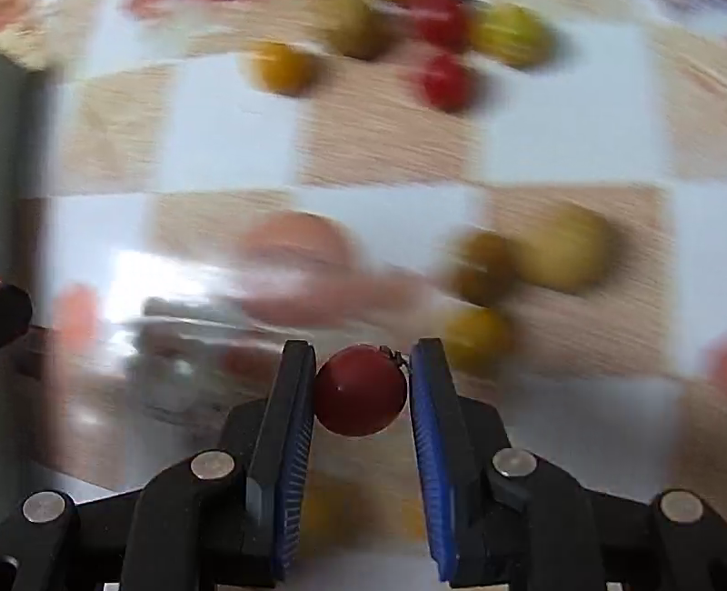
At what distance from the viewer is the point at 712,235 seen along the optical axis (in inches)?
6.22

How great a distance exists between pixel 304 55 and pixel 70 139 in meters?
0.13

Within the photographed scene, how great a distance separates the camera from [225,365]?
20.0 centimetres

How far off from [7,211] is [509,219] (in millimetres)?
232

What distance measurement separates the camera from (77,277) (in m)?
0.23

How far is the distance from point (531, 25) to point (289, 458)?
0.516 ft

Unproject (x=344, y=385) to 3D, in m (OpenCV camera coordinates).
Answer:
(-0.004, 0.019, 0.117)

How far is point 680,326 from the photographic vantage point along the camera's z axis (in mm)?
158

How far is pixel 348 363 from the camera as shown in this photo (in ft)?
0.39

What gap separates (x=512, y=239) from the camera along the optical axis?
0.18 meters

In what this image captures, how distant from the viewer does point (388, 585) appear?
0.17 m

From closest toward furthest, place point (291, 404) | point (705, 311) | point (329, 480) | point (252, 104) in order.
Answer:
point (291, 404) → point (705, 311) → point (329, 480) → point (252, 104)

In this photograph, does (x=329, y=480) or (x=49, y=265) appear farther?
(x=49, y=265)

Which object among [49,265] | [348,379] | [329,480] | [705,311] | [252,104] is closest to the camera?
[348,379]

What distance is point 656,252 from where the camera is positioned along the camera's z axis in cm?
16.3

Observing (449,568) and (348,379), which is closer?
(449,568)

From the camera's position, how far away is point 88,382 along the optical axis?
0.22 meters

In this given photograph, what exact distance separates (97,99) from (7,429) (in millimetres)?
165

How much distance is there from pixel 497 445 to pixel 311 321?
11.2 centimetres

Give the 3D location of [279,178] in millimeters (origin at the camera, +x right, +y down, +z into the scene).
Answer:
(-31, -43, 204)

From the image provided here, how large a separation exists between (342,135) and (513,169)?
0.210 feet

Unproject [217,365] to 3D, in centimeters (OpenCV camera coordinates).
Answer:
(-5.3, 2.6, 20.1)
